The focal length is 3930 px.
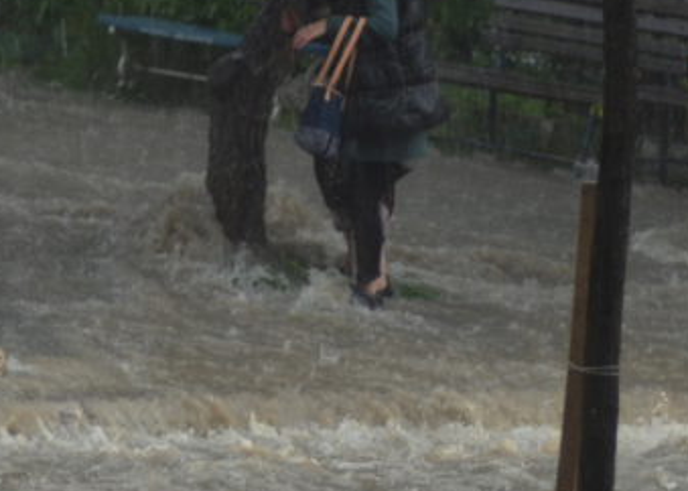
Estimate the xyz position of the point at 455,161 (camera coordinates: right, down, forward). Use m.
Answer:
(0.82, -0.62, 28.80)

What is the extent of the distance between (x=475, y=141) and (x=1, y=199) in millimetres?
6858

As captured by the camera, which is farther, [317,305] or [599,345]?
[317,305]

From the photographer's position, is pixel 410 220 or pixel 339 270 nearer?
pixel 339 270

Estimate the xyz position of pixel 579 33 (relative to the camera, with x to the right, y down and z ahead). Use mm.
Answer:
(1734, -1562, 28902)

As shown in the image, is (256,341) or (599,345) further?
(256,341)

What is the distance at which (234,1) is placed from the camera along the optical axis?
104 ft

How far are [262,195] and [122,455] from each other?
234 inches

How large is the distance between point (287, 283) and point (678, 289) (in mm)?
2657

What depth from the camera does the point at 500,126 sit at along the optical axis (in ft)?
98.2

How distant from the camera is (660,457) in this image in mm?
14614

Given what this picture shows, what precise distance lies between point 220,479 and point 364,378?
108 inches

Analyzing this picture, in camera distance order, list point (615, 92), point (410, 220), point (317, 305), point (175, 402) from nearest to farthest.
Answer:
point (615, 92) < point (175, 402) < point (317, 305) < point (410, 220)

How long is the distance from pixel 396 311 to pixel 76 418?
15.2 feet

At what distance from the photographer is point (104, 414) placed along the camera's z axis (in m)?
14.5

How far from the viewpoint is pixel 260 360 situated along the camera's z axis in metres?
16.6

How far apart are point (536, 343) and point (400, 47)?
1.55m

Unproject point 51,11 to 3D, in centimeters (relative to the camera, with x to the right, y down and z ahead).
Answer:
(-252, -202, 3393)

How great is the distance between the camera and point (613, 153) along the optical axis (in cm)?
804

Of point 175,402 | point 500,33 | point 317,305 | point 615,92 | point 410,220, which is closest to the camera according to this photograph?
point 615,92

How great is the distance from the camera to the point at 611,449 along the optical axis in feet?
26.7

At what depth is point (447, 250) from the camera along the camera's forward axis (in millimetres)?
22056

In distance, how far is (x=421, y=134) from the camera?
1789 cm
